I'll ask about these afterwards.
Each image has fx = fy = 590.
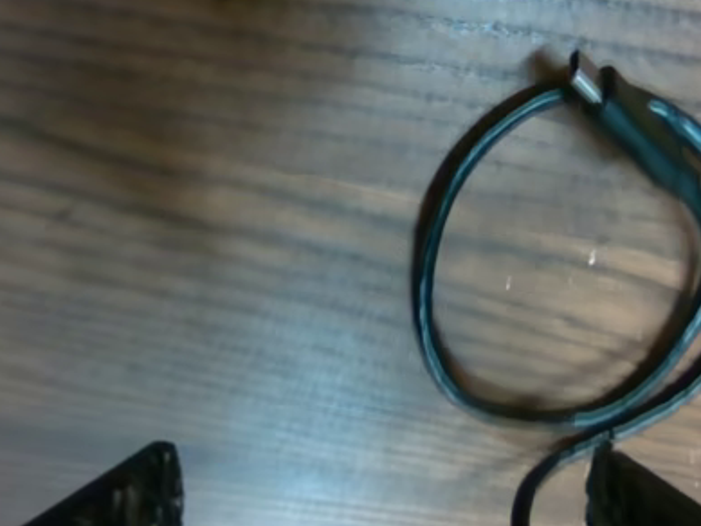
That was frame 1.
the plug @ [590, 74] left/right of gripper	Right
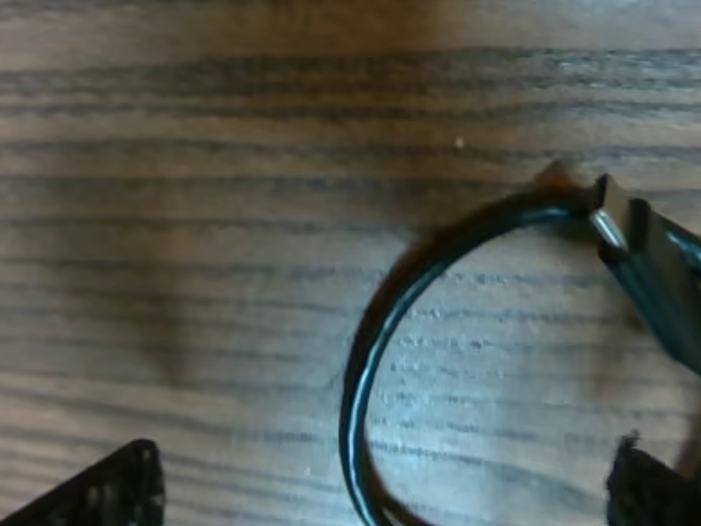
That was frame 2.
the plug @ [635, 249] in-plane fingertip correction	33mm right, then 40mm up
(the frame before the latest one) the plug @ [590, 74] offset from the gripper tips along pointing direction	47mm
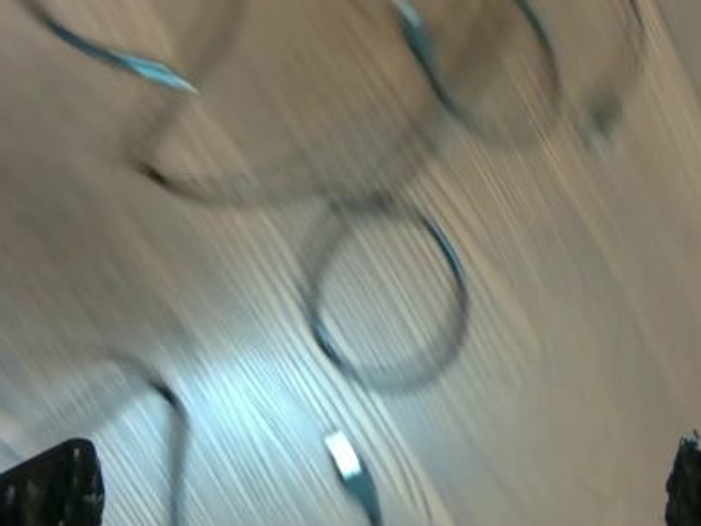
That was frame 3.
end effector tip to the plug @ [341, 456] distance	272mm
